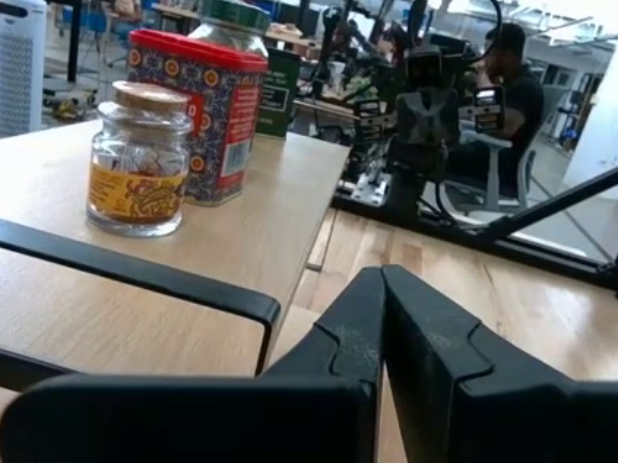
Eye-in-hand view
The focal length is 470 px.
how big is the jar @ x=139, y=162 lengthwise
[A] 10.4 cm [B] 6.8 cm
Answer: [B]
